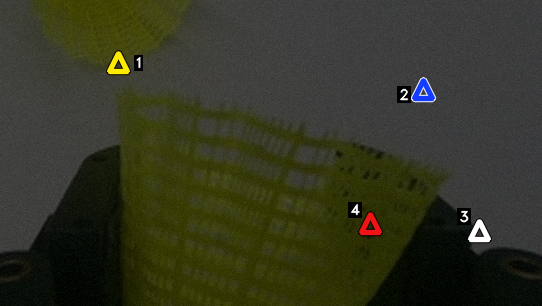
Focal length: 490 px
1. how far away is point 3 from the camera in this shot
It's about 178 millimeters away.
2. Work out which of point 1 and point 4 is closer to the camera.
The nearer one is point 4.
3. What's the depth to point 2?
The camera is 212 millimeters from point 2.
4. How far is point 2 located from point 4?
They're about 148 millimeters apart.
